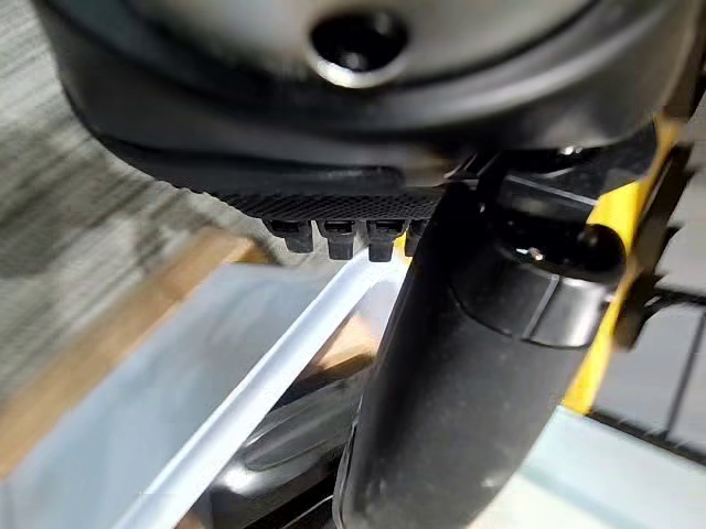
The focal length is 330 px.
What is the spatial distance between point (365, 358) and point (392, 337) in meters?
0.36

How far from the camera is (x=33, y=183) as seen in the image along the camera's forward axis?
0.46 m

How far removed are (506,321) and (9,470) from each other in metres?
0.60

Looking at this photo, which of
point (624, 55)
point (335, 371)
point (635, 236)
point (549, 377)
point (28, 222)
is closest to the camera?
point (624, 55)

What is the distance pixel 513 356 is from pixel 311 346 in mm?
240

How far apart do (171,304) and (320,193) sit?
1.600 feet

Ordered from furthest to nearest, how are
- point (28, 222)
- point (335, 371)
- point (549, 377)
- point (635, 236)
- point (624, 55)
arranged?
1. point (635, 236)
2. point (28, 222)
3. point (335, 371)
4. point (549, 377)
5. point (624, 55)

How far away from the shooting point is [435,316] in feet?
0.23

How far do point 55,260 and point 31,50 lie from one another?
11.29 inches

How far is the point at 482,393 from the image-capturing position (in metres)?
0.07

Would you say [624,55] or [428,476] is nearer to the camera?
[624,55]

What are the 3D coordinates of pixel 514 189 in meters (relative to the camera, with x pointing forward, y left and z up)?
(0.062, -0.027, 0.017)

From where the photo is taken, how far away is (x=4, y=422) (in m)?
0.45

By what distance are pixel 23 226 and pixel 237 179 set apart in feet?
2.00

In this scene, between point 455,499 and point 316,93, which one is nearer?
point 316,93

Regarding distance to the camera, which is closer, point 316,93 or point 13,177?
point 316,93

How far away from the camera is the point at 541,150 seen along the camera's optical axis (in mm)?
59

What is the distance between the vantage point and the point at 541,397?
71mm

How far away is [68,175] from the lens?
19.10 inches

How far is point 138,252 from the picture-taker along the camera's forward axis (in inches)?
22.32

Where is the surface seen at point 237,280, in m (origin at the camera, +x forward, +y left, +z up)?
(0.440, 0.172, -0.002)

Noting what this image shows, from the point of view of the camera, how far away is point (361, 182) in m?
0.07

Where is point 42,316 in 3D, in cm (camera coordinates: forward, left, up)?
(49.6, 48.8, -5.6)
